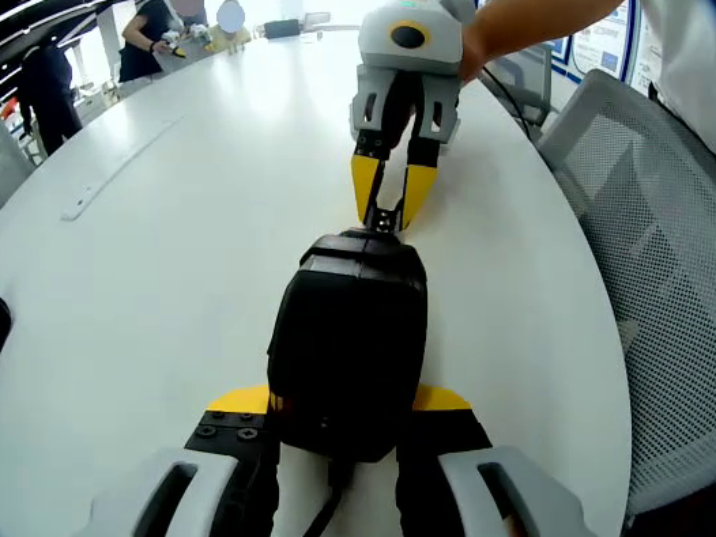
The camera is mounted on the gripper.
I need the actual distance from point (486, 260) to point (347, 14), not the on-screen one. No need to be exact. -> 557 cm
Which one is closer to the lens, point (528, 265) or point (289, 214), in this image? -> Point (528, 265)
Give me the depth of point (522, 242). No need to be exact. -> 21 cm
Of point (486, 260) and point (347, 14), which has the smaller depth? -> Point (486, 260)
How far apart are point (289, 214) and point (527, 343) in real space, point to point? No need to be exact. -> 21 cm
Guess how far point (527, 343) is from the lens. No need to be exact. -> 16 cm
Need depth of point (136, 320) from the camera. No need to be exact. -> 16 cm
